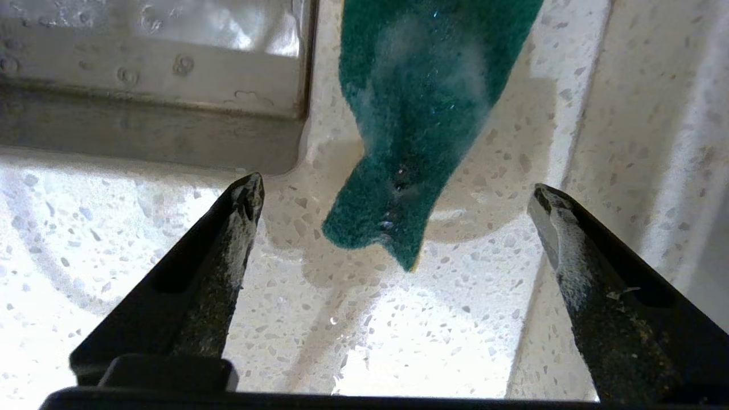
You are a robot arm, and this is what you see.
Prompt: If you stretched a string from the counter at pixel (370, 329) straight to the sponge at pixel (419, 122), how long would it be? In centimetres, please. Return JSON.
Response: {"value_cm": 9.5}

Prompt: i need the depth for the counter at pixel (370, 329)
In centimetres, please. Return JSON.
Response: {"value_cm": 15.8}

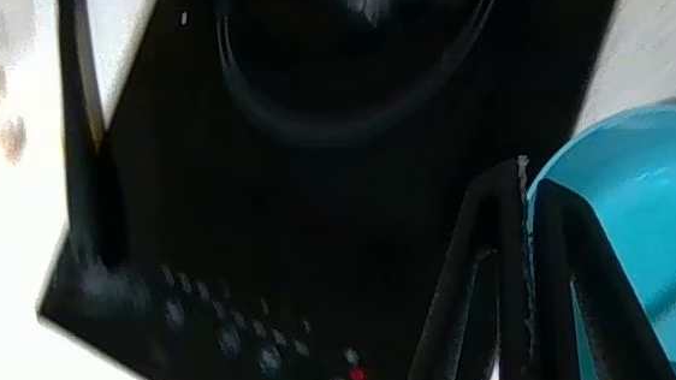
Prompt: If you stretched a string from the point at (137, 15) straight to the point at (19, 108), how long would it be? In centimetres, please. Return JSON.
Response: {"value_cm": 12.2}

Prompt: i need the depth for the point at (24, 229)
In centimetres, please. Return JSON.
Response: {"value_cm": 54.8}

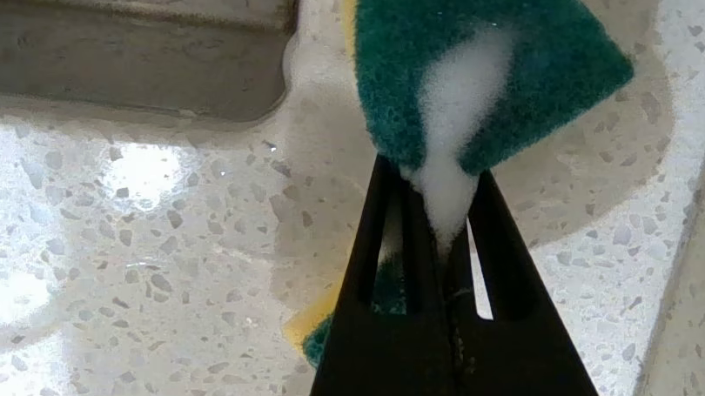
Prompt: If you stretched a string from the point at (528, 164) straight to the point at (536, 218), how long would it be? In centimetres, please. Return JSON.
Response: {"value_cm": 1.4}

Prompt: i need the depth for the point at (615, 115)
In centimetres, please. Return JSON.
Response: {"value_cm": 13.0}

